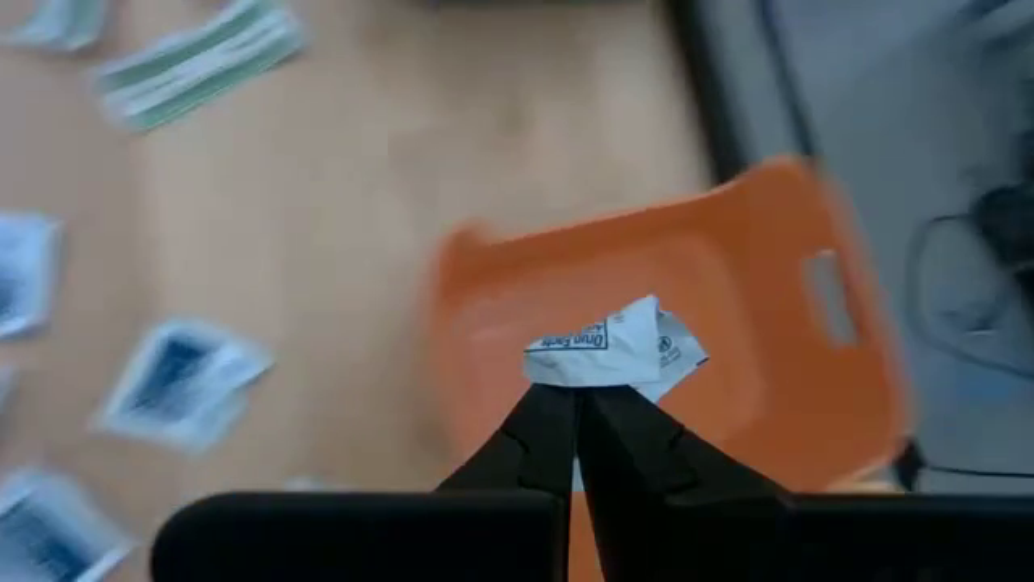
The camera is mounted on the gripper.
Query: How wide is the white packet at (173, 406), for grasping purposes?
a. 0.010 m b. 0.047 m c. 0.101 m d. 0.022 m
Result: b
